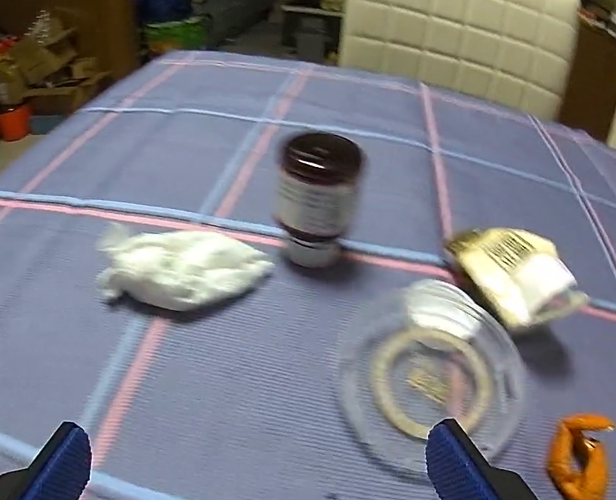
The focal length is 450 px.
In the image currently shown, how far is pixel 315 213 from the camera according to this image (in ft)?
0.718

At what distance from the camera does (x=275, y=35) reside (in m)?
3.638

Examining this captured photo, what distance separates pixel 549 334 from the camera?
0.234 meters

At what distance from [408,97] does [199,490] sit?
465 millimetres

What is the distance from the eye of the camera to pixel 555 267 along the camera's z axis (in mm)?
213

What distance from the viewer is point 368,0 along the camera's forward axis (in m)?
0.648

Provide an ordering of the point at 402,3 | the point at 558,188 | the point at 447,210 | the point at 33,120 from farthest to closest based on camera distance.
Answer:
the point at 33,120 → the point at 402,3 → the point at 558,188 → the point at 447,210

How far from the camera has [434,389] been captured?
0.648 ft

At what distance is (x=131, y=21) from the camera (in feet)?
6.455

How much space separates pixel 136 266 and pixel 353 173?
113mm

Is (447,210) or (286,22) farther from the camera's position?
(286,22)

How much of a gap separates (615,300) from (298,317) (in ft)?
0.769

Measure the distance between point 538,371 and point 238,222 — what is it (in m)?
0.198

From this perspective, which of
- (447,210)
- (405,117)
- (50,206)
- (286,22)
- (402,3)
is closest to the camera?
(50,206)

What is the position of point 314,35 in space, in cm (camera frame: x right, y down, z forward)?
(7.9, -157.6, 299.6)

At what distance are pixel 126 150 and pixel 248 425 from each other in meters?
0.262

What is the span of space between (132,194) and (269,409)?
0.188 metres

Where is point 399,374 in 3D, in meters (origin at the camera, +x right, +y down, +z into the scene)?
(0.044, 0.058, 0.202)

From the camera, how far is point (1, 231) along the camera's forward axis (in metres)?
0.254

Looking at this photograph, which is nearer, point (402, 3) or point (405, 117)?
point (405, 117)

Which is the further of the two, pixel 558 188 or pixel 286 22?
pixel 286 22

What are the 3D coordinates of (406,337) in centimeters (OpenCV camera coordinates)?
(4.8, 4.1, 20.8)

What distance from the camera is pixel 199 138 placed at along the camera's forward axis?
1.191ft
